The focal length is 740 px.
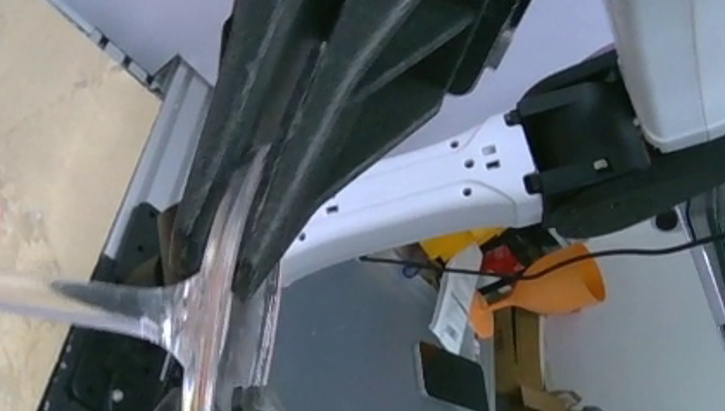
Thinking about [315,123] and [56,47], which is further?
[56,47]

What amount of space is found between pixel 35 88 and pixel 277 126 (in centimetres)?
56.1

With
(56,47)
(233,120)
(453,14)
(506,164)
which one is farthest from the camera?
(56,47)

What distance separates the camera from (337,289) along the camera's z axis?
0.830m

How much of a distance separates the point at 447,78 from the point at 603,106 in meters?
0.315

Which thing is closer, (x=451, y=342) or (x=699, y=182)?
(x=699, y=182)

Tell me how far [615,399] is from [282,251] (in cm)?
275.2

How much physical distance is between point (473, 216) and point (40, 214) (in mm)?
334

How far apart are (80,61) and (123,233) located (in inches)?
6.86

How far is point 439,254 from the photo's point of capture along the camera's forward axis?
98.3 centimetres

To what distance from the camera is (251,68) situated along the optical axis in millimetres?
126

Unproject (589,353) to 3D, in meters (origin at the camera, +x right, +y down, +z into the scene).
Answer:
(0.830, 0.551, 2.830)

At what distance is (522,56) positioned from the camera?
0.759 m

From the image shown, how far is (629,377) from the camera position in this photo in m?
2.688

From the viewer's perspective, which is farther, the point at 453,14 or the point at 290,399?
the point at 290,399

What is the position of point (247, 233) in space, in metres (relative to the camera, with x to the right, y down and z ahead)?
(-0.020, 0.005, 0.126)

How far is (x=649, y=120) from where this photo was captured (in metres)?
0.413

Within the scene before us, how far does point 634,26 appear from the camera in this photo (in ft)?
1.114

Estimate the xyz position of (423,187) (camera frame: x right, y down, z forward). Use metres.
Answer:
(0.038, -0.011, 0.490)

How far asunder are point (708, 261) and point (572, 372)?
226.5 centimetres

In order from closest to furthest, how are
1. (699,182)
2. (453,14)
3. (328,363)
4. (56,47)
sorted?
(453,14) < (699,182) < (56,47) < (328,363)

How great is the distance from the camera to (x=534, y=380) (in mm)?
2704

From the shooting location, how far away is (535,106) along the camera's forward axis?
48.4cm
